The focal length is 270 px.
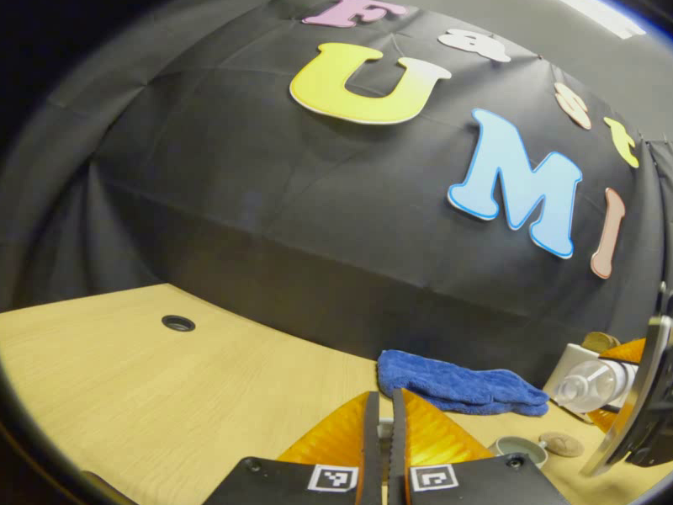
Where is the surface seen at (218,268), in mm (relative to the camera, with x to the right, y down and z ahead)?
(-241, 31, 507)

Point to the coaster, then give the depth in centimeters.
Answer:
[561,443], 18.8 centimeters

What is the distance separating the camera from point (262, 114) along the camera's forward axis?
501 mm

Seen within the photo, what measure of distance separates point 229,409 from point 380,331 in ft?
1.141

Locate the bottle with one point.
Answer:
(593, 385)

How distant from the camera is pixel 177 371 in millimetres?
240

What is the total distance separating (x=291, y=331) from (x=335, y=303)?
111 mm

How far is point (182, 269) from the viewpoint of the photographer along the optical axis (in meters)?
0.513

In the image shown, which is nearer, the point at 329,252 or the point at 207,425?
the point at 207,425

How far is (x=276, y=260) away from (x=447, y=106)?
1.815 feet

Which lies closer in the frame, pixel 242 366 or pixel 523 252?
pixel 242 366

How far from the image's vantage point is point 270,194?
499 mm

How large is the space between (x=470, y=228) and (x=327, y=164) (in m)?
0.320

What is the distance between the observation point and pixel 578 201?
1.613ft

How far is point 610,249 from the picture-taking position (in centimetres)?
48.3

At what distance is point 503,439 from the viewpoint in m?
0.158

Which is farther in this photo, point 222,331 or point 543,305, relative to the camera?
point 543,305

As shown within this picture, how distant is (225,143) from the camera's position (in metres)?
0.504

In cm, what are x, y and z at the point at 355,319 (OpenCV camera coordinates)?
(3.4, 14.5, 49.9)

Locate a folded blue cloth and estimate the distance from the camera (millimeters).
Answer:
[463, 385], 372 millimeters
